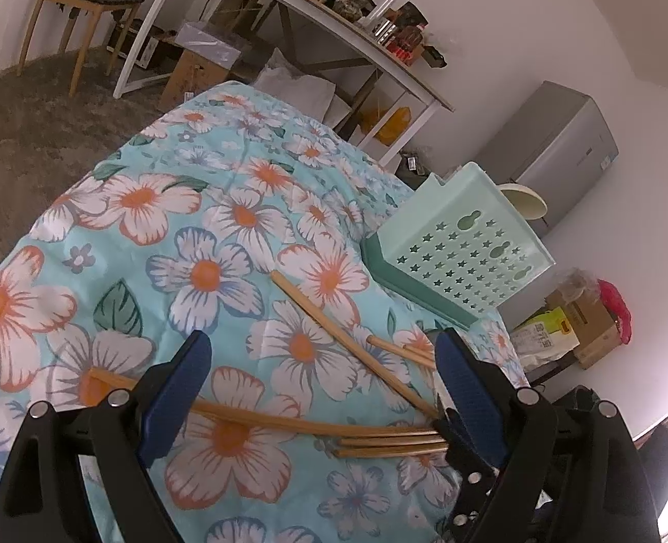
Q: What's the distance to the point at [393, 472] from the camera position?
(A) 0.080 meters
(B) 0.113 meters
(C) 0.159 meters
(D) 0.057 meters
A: (C)
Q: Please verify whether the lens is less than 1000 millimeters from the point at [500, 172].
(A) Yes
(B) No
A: (B)
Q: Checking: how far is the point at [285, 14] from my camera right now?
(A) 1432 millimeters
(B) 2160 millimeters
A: (A)
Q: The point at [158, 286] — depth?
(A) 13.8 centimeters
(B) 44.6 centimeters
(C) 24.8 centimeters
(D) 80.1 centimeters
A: (A)
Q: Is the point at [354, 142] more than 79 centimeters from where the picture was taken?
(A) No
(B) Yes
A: (B)
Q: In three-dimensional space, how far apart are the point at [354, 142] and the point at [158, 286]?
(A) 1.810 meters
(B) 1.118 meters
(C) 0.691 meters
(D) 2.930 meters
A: (A)
